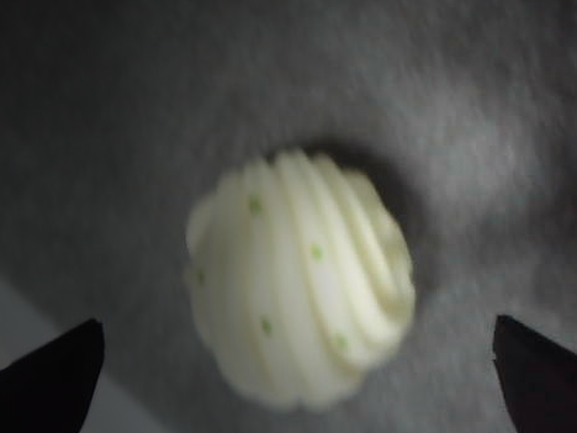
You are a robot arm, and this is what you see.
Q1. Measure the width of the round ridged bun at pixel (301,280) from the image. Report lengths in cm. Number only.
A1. 5.3

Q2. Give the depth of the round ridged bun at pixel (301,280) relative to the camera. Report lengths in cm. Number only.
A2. 11.8

